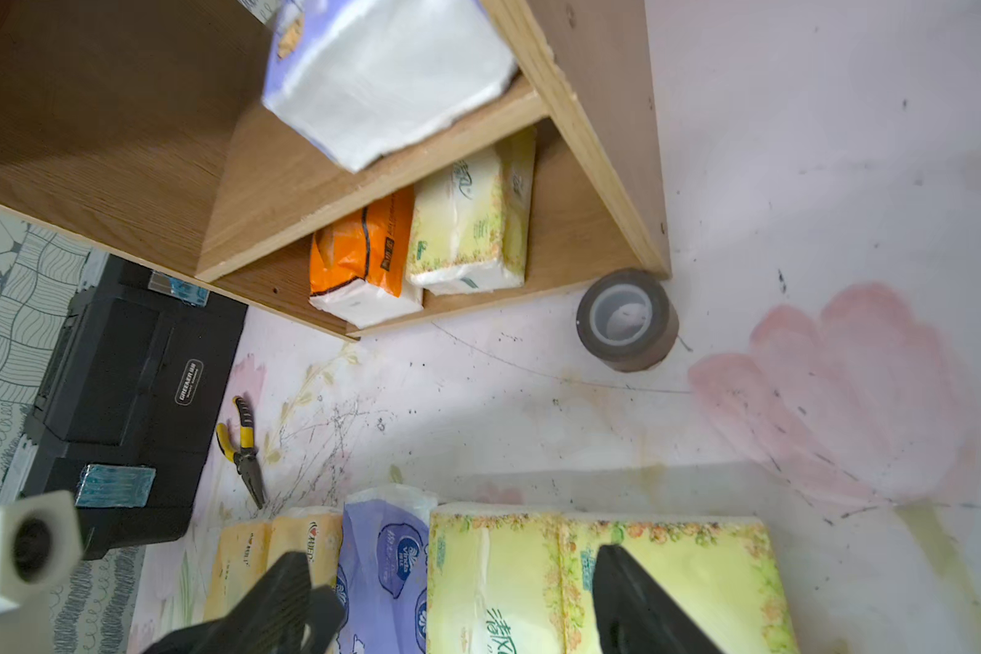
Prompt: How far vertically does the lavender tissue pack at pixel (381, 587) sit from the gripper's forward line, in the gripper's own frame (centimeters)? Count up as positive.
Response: -19.0

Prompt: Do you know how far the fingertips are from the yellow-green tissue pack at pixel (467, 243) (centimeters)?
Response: 23.9

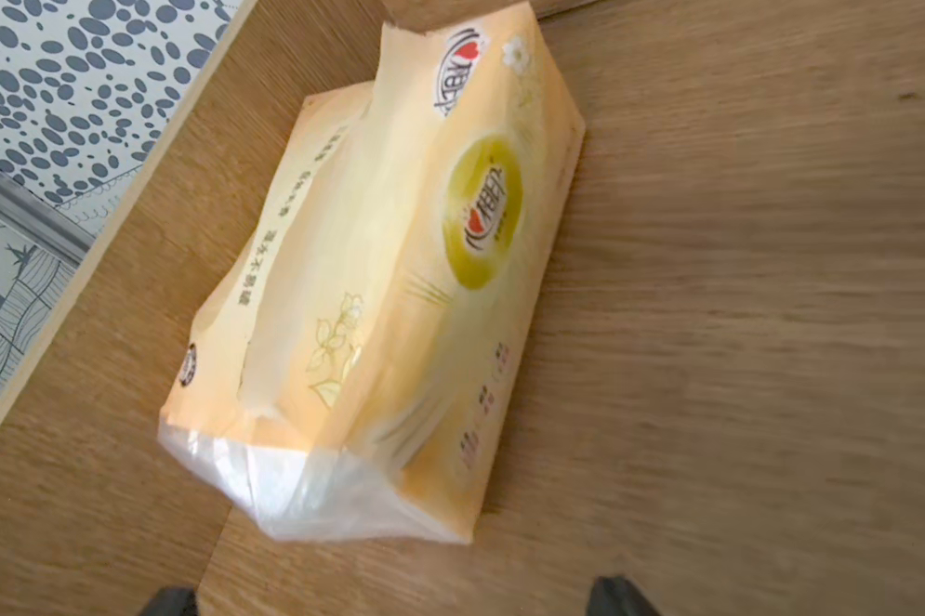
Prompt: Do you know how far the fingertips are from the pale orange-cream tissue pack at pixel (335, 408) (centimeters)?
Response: 4.8

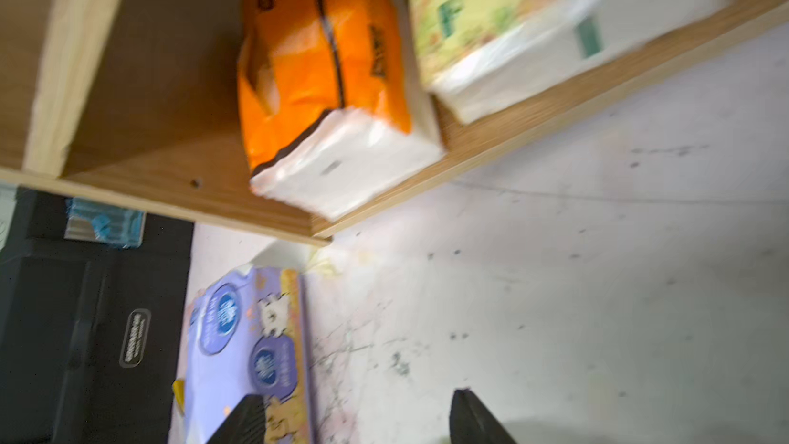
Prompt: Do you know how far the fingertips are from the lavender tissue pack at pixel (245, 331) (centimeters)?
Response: 13.8

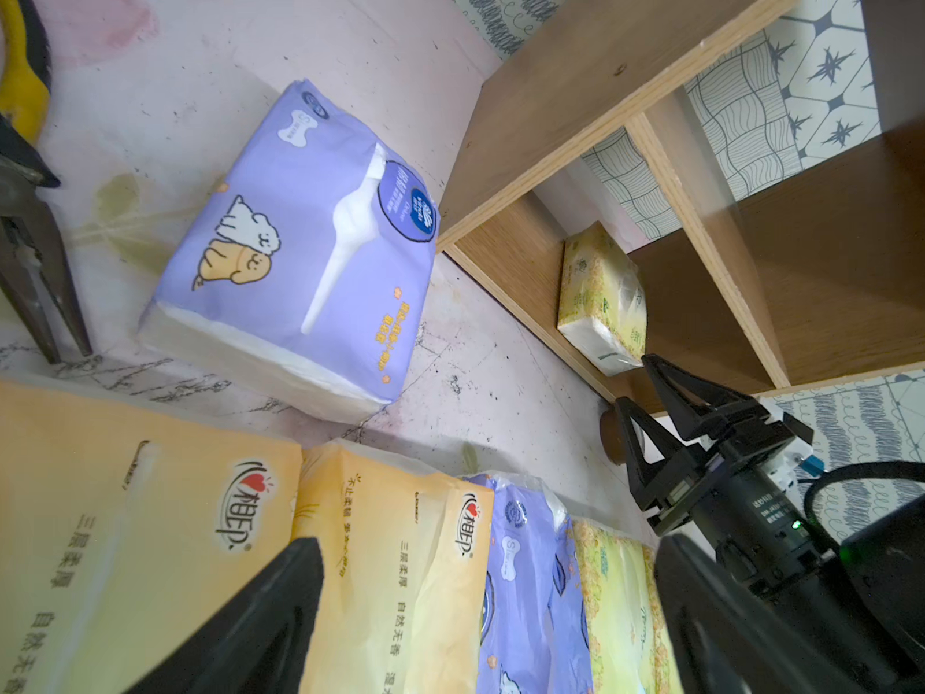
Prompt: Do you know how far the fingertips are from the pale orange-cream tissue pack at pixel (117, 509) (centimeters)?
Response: 11.2

